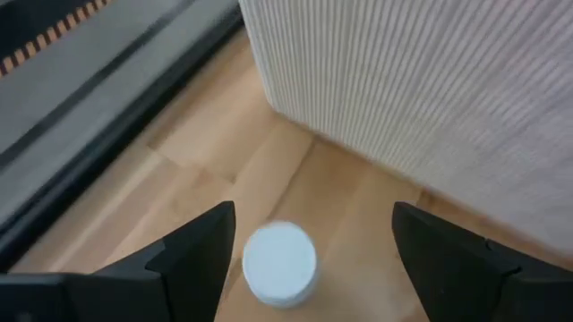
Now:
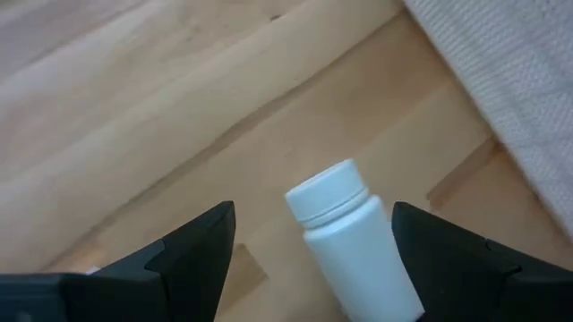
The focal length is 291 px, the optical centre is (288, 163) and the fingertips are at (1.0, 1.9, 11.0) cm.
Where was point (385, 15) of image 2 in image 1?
[305, 145]
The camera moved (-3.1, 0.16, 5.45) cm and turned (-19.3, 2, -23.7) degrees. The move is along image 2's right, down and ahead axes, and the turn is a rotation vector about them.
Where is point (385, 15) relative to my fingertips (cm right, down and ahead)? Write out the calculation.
In image 1: (305, 145)
Lens distortion: small
Without the rotation = (305, 145) rotated by (19.3, -2, 23.7) degrees = (323, 51)
Shift in x = 323 − 385 = -62 px
Pixels from centre = 323 − 288 = 35 px
Depth = (focal length × move right − pixels from centre × move ahead) ÷ shift = (291 × (-3.1) − 35 × 5.45) ÷ (-62) = (-902.1 − 190.75) ÷ (-62) = -1092.85 ÷ (-62) = 17.6 cm
Right of the camera ≈ 5.9 cm
Down from the camera ≈ -9.1 cm
From the fingertips = (right, down, depth) − fingertips = (5.9, -9.1, 17.6) − (1.0, 1.9, 11.0) = (4.9, -11.0, 6.6) cm
Would the fingertips close on that exact spot? no
